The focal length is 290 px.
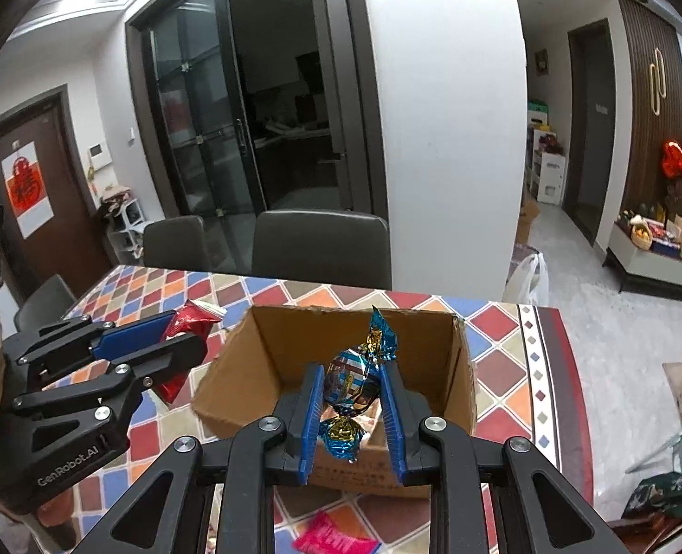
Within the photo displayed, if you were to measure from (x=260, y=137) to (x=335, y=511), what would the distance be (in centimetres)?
348.7

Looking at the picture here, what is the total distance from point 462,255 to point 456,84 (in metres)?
0.763

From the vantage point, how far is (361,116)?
1109mm

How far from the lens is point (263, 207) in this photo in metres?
1.554

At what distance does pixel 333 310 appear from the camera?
28.9 centimetres

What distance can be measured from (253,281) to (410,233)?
851 mm

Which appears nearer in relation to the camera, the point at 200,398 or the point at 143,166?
the point at 200,398

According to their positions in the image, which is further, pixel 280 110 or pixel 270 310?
pixel 280 110

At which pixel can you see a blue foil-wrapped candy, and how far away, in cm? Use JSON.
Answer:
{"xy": [352, 381], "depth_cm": 10.5}

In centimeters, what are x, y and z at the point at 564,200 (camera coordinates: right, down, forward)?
(243.8, -89.1, 235.9)

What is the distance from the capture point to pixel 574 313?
1.254 meters

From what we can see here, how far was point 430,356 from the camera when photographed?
0.965 feet

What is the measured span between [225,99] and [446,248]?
1391 mm

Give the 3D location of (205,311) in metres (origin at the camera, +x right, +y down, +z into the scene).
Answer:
(-0.073, 0.018, 0.141)

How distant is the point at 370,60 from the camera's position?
34.21 inches

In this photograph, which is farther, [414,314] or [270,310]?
[270,310]

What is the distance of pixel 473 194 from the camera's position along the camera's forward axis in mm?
1067

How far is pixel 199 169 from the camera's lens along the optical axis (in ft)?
5.128
